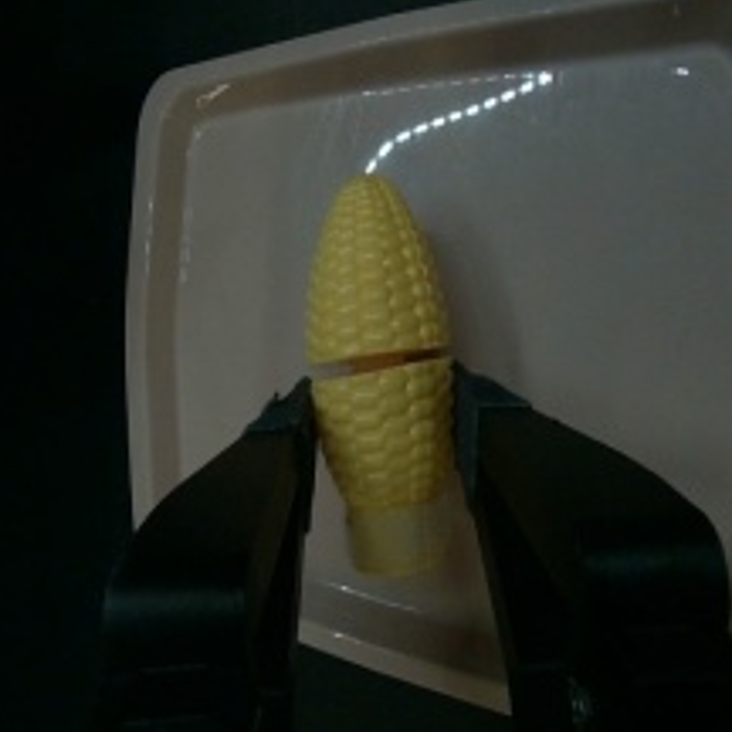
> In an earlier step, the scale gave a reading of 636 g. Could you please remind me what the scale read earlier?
The scale read 636 g.
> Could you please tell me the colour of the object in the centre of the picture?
Yellow
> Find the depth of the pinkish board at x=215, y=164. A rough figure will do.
about 19 centimeters
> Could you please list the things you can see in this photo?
Toy corn, a tray, two gripper jaws
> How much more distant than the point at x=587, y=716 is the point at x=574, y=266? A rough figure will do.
about 6 centimeters
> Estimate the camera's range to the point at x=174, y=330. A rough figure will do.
about 20 centimeters
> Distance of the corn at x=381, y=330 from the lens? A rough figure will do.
about 12 centimeters
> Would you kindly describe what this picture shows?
Two dark gripper jaws are on either side of a yellow toy corn cob with a gap across its middle, above a pale tray.
